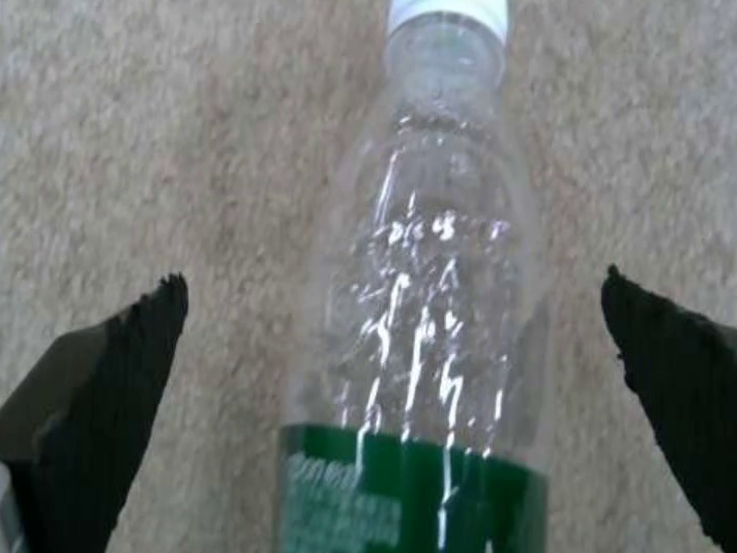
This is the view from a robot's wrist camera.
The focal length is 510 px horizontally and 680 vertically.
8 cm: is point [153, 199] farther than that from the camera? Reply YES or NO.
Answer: YES
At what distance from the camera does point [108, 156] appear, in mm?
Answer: The camera is 164 mm from point [108, 156].
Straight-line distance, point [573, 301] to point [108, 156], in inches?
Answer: Just about 6.0 in.
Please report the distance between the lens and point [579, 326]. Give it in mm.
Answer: 151 mm or so.
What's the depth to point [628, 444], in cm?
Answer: Its depth is about 14.5 cm.
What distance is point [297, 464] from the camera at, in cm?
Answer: Looks like 8.9 cm.
